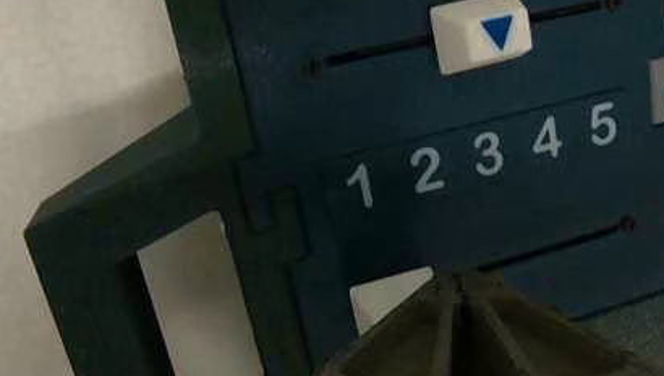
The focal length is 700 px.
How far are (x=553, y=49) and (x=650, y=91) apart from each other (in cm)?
2.9

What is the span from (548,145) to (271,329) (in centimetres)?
7.6

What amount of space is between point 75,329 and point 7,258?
0.092 metres

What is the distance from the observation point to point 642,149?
0.543 feet

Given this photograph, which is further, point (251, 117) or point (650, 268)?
point (650, 268)

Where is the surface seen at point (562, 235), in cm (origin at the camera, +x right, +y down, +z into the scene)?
(5.7, 1.2, 16.7)

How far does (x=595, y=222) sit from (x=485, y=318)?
0.239 ft

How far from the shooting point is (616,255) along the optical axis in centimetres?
17.2

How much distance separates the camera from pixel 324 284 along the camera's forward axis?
6.19 inches

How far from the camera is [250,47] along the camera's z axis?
5.53 inches

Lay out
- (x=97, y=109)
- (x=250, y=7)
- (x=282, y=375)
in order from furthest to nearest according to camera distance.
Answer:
(x=97, y=109) > (x=282, y=375) > (x=250, y=7)

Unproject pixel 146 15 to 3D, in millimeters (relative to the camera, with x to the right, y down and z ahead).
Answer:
(-55, -52, 217)

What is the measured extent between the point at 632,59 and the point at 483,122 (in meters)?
0.040

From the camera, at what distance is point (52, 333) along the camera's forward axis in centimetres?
23.7

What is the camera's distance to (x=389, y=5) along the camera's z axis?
14.4 centimetres

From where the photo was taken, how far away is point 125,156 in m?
0.163

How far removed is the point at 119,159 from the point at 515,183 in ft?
0.294

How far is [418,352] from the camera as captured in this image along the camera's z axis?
0.318ft

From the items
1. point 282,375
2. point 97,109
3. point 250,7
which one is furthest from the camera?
point 97,109

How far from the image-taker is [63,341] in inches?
5.87

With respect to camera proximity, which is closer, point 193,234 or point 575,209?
point 575,209

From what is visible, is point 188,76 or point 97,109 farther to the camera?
point 97,109

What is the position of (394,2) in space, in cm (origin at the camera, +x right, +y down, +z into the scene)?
(1.3, -3.8, 14.4)
